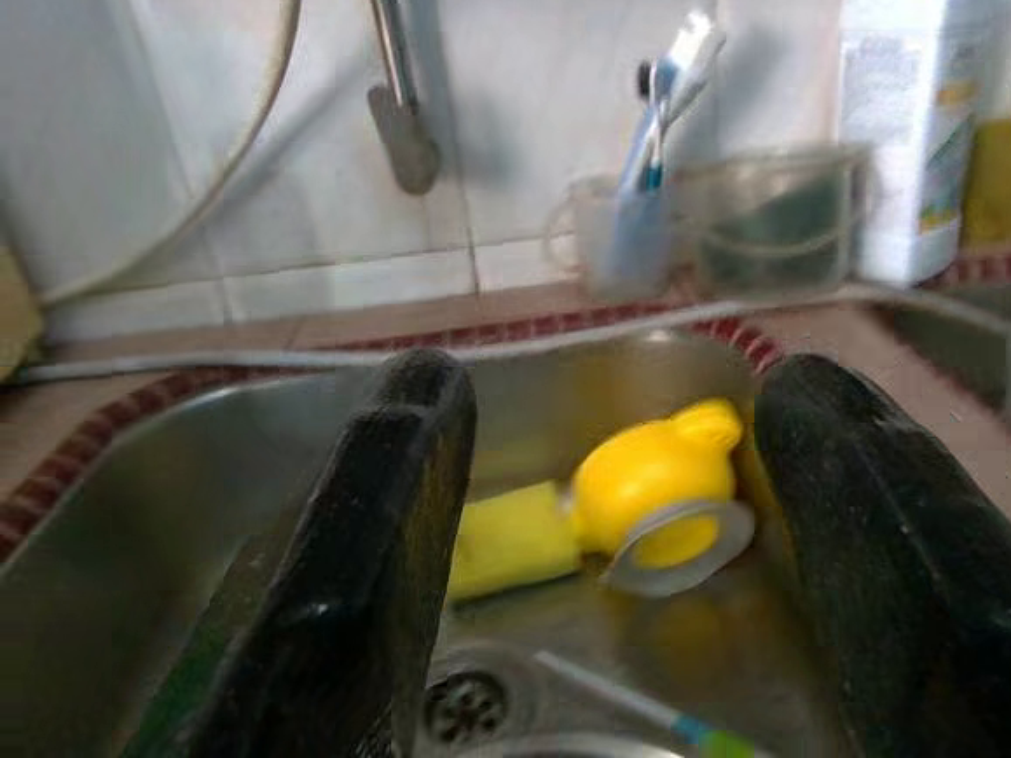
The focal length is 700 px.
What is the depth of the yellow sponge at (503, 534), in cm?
50.3
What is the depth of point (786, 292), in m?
0.451
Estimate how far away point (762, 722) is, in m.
0.378
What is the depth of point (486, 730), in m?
0.390
